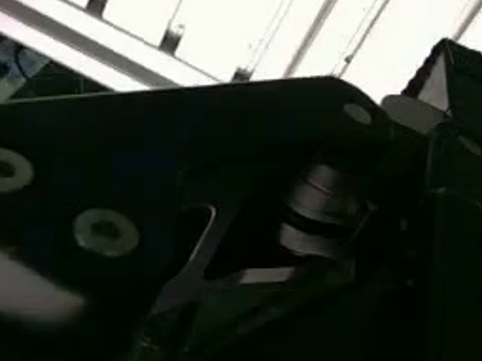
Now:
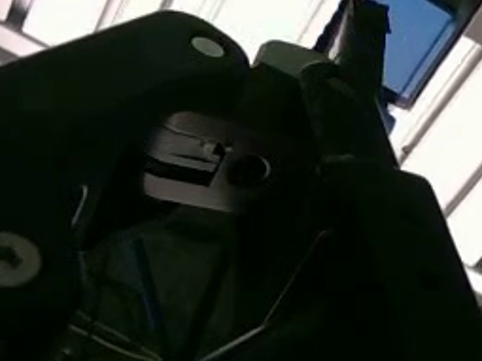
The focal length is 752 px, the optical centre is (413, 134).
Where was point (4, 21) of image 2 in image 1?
out of view
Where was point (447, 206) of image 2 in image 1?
hidden
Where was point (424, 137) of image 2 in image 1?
[364, 42]
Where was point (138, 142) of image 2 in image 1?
on the gripper
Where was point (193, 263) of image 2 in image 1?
hidden
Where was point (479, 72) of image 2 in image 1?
out of view
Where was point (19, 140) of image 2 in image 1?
on the gripper
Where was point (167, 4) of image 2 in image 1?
out of view
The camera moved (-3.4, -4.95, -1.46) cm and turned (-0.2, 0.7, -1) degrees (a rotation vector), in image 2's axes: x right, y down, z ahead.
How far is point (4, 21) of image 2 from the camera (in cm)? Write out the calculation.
Same point in image 1: out of view, so can't triangulate
Depth ~ 36.8 cm
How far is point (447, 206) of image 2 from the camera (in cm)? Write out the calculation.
Same point in image 1: hidden, so can't triangulate
Depth ~ 41.4 cm
